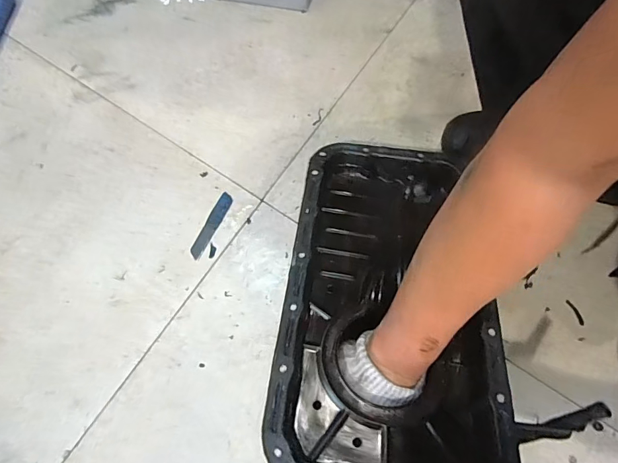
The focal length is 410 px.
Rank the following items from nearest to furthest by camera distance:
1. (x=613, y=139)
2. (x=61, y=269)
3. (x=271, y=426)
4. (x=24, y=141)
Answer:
(x=613, y=139), (x=271, y=426), (x=61, y=269), (x=24, y=141)

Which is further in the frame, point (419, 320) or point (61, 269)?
point (61, 269)

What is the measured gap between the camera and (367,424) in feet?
1.217

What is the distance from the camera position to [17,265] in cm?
55.9

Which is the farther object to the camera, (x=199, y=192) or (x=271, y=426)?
(x=199, y=192)

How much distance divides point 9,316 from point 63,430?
0.167 meters

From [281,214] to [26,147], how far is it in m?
0.402

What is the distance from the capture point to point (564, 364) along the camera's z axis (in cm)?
50.5

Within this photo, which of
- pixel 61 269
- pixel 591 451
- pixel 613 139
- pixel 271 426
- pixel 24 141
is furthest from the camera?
pixel 24 141

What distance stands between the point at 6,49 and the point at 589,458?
1017 mm

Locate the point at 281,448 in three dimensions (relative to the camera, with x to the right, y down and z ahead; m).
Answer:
(-0.022, 0.175, 0.328)

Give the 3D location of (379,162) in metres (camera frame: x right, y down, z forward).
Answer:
(0.091, -0.089, 0.525)

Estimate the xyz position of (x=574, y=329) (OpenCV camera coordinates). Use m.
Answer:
(0.336, 0.124, 0.517)

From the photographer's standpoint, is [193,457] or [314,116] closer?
[193,457]

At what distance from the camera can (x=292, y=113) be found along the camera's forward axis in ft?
2.020

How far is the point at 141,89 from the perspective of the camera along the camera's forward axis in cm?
63.3

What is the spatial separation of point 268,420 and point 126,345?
0.271m

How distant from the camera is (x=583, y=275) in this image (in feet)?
1.754

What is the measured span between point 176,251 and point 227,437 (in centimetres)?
24.5

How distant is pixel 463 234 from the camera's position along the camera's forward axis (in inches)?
10.78

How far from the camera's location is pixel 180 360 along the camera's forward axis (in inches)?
20.41

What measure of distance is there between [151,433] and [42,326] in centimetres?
20.2

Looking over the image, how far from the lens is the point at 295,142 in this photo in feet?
1.968
